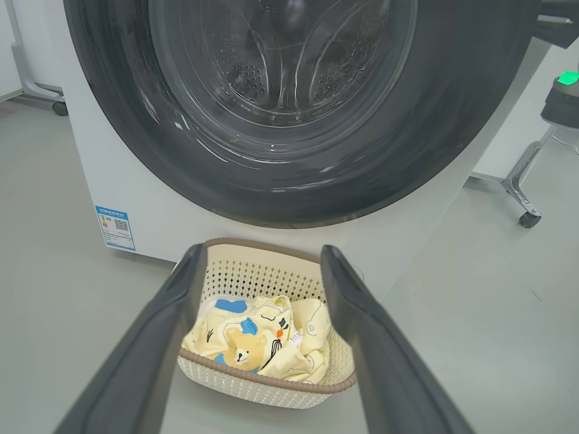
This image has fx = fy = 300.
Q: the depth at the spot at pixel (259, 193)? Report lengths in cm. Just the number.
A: 42.5
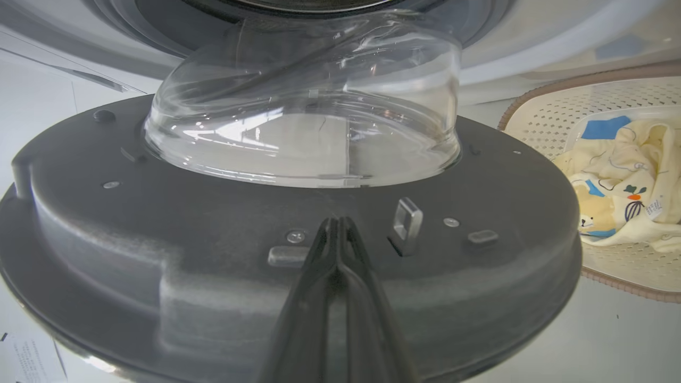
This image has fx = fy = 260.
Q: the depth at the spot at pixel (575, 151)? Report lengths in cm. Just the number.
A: 42.9
